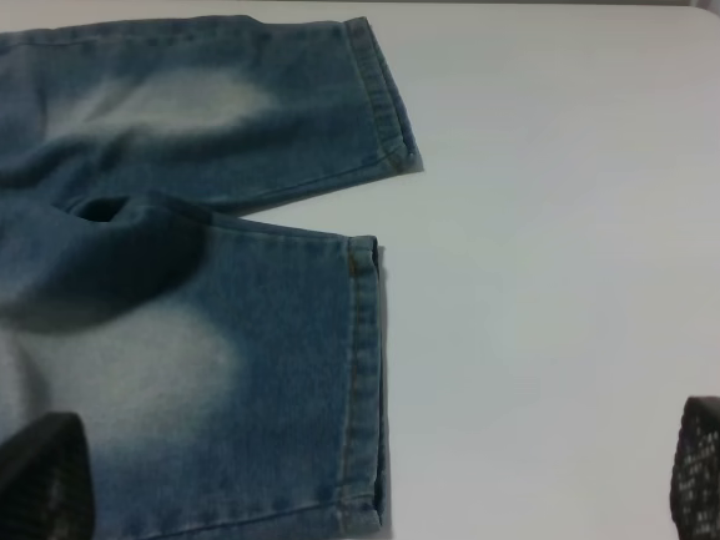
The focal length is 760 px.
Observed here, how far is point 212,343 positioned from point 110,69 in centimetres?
27.1

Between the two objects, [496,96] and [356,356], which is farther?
[496,96]

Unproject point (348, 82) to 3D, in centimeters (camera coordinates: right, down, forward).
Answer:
(-0.9, -14.5, 58.8)

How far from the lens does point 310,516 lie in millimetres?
370

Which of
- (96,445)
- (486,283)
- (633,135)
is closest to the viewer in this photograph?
(96,445)

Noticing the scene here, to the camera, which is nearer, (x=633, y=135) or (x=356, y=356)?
(x=356, y=356)

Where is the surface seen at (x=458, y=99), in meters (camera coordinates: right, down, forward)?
(0.076, -0.132, 0.589)

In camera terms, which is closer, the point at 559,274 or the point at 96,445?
the point at 96,445

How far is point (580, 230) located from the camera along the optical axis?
0.504 meters

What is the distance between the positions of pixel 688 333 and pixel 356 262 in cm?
20.1

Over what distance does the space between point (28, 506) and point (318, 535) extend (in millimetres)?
281

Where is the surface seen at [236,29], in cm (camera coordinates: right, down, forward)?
(-10.1, -19.6, 62.2)

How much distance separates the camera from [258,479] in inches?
15.06

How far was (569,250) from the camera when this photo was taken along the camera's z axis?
0.492 metres

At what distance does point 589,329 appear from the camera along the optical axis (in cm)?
45.2

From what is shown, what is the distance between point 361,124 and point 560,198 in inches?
6.03

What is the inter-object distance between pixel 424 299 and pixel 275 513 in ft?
0.519

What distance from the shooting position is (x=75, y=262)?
16.81 inches

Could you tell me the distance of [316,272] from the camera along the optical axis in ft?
1.525

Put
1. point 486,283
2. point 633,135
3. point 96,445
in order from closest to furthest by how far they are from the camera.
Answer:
1. point 96,445
2. point 486,283
3. point 633,135

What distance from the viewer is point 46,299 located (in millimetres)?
424

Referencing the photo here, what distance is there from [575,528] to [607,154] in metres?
0.284

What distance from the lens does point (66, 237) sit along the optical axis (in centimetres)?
43.4
